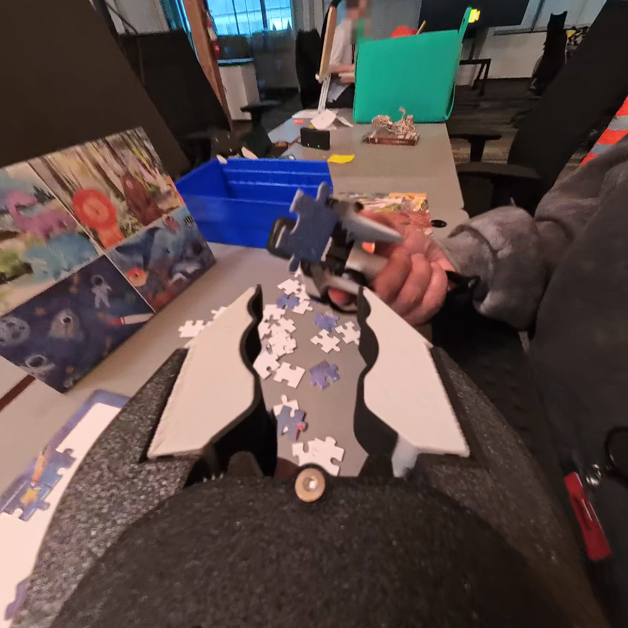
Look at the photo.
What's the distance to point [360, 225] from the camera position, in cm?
18.6 cm
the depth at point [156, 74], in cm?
118.7 cm
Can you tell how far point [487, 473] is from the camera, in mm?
57 mm
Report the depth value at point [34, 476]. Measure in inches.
10.5 in
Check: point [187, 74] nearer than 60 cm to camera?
Nope
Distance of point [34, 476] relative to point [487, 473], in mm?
404 mm
